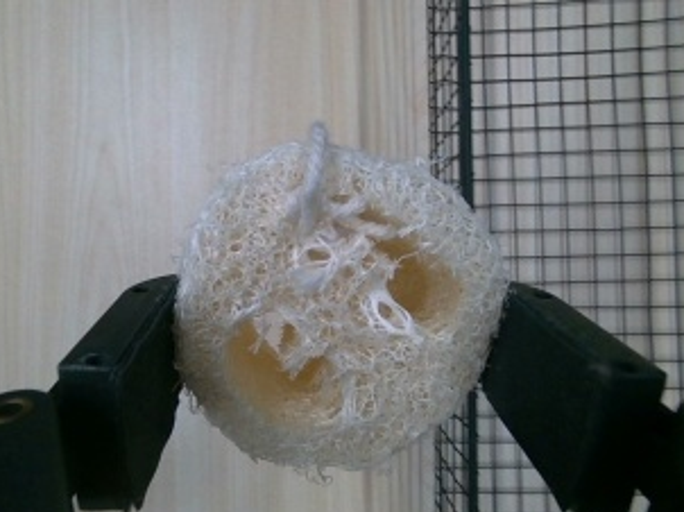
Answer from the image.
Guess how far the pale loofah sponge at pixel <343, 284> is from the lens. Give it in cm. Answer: 7.1 centimetres
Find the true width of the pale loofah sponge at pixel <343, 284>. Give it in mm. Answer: 51 millimetres
